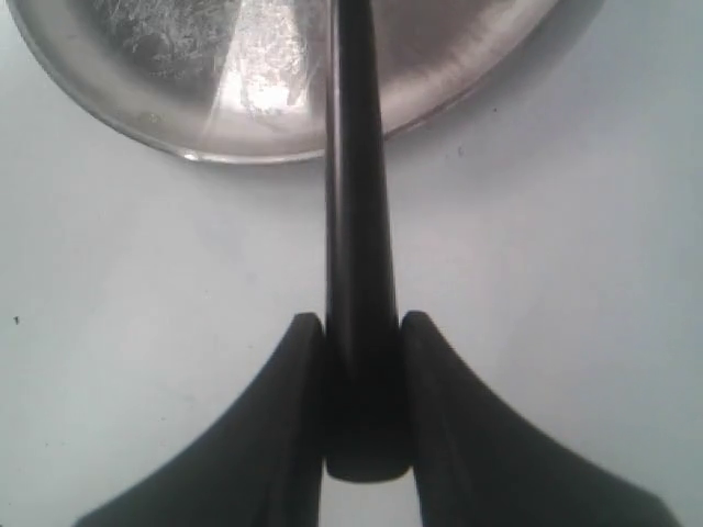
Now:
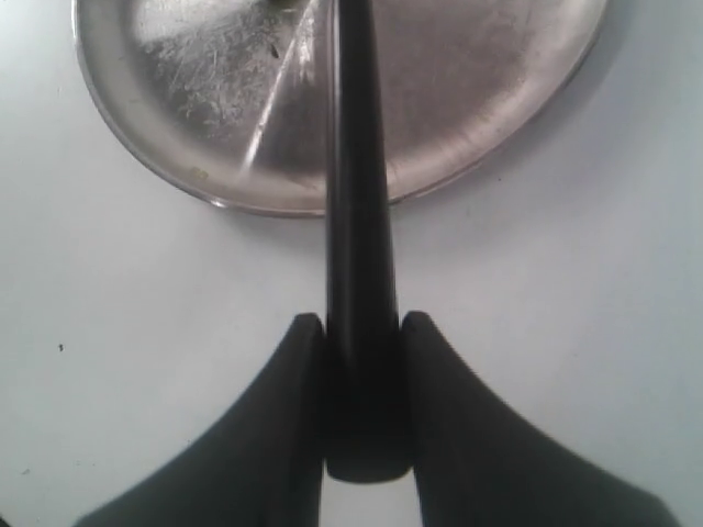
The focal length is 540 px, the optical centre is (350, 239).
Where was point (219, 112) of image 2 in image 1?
[169, 45]
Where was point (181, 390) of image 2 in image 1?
[151, 361]
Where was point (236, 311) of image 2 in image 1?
[206, 272]
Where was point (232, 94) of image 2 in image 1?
[183, 23]
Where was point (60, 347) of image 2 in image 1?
[16, 319]
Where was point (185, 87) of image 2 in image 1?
[129, 16]
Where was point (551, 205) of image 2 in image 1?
[555, 136]
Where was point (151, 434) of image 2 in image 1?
[121, 409]
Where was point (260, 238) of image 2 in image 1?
[227, 190]
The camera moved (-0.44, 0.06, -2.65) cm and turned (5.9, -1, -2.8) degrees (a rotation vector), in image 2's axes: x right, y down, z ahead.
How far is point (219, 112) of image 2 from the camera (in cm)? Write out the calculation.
Match in image 1: (169, 45)
Lens distortion: small
With the camera's turn undone = (169, 45) rotated by (-5.9, 1, 2.8) degrees = (193, 99)
Parallax in x = 193 − 219 = -26 px
Pixels from centre = 193 − 350 = -157 px
Depth = (focal length × move right − pixels from centre × move ahead) ÷ parallax = (540 × (-0.44) − (-157) × (-2.65)) ÷ (-26) = (-237.6 − 416.05) ÷ (-26) = -653.65 ÷ (-26) = 25.1 cm
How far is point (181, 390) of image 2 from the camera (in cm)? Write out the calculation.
Match in image 1: (151, 361)
Lens distortion: small
With the camera's turn undone = (151, 361) rotated by (-5.9, 1, 2.8) degrees = (149, 410)
Parallax in x = 149 − 181 = -32 px
Pixels from centre = 149 − 350 = -201 px
Depth = (focal length × move right − pixels from centre × move ahead) ÷ parallax = (540 × (-0.44) − (-201) × (-2.65)) ÷ (-32) = (-237.6 − 532.65) ÷ (-32) = -770.25 ÷ (-32) = 24.1 cm
